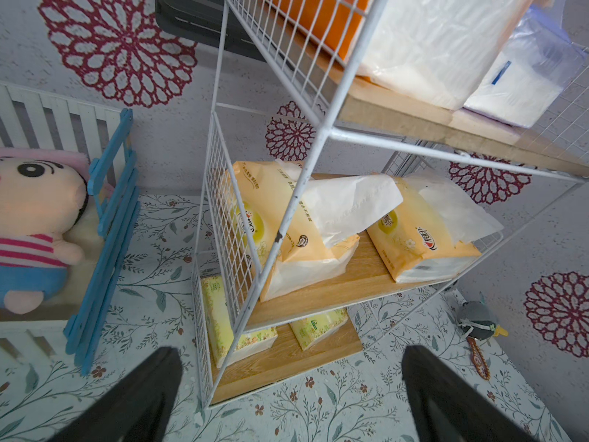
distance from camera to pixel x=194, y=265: 440 mm.
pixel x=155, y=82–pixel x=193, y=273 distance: 339 mm.
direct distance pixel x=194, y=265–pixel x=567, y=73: 493 mm.
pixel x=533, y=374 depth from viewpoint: 633 mm.
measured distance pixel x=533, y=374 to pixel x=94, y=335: 968 mm.
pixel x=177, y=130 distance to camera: 534 mm.
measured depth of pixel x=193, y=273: 458 mm.
